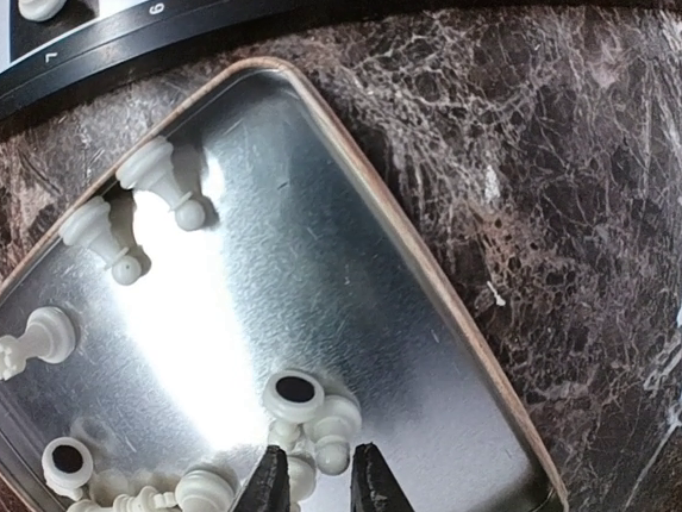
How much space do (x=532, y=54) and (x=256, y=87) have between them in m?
0.075

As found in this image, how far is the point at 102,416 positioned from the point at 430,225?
0.115 metres

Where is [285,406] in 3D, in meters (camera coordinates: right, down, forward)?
(-0.013, 0.036, 0.092)

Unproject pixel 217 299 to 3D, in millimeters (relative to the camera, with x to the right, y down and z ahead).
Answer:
(-32, 11, 103)

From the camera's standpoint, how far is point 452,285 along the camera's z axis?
10.4cm

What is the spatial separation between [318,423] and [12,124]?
0.122 metres

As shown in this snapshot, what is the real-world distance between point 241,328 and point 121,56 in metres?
0.075

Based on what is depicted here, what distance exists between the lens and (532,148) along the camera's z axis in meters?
0.099

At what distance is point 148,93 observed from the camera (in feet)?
0.312

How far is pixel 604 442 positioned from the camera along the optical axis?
4.47 inches

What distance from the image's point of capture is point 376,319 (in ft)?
0.343

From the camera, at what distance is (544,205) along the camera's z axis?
10.1cm

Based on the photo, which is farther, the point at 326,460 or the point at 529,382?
the point at 529,382

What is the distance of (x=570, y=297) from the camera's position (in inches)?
4.14

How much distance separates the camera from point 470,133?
9.8cm

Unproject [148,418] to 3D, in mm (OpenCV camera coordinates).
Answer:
(-58, 50, 108)

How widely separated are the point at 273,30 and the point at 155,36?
2.9 centimetres

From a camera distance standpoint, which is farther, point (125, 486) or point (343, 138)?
point (125, 486)

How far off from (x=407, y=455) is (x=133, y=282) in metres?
0.092

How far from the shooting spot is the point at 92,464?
106mm
